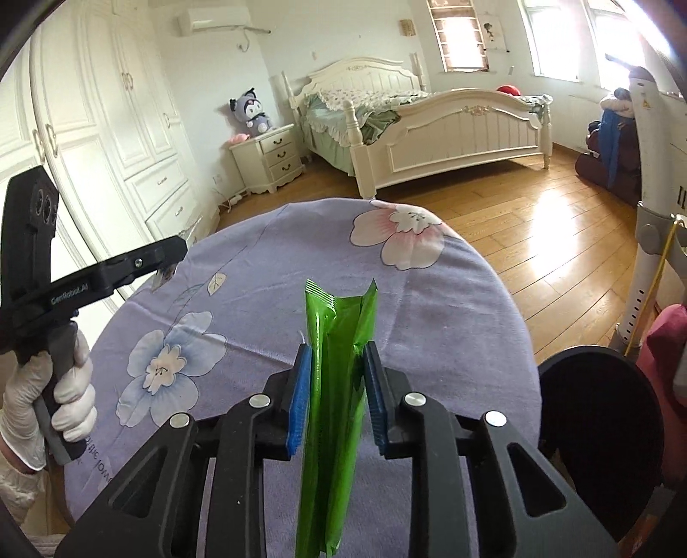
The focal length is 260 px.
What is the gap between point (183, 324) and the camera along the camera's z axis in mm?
282

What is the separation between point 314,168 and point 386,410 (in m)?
2.95

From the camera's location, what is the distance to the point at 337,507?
78 mm

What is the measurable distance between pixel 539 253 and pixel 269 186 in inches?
91.84

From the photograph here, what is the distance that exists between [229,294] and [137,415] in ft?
0.60

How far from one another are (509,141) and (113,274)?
2.26 metres

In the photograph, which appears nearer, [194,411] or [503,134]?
[194,411]

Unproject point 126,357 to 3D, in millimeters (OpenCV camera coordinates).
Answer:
(-279, 93, 259)

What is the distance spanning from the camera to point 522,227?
1.12m

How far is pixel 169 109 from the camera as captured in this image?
142.5cm

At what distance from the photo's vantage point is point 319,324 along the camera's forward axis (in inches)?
5.10

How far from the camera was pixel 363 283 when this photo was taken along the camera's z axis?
254mm

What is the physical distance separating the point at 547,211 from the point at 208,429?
177.6 centimetres

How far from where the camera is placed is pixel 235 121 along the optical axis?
2229mm

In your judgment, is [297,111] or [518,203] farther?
[297,111]

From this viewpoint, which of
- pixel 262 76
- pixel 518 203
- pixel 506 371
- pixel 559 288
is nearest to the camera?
pixel 506 371

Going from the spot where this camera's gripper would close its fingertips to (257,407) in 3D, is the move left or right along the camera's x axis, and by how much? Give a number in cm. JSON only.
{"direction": "left", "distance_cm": 2.5}

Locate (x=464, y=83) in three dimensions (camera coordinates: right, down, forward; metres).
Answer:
(1.746, -2.788, 2.497)

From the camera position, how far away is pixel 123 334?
297 millimetres

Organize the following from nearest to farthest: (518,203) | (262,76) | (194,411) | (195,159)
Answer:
(194,411), (518,203), (195,159), (262,76)

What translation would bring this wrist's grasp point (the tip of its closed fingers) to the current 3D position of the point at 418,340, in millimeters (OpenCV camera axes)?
(59, 3, 57)

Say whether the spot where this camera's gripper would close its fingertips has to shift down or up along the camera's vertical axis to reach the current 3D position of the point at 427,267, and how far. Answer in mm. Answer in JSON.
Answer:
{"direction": "up", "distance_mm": 55}

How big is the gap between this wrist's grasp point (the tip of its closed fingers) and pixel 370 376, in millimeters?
40

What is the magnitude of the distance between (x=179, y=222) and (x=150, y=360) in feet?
4.68

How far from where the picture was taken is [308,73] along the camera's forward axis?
245.7 cm

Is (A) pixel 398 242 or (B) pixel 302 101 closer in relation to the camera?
(A) pixel 398 242

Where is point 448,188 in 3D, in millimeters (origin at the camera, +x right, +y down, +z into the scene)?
(755, -671, 1606)
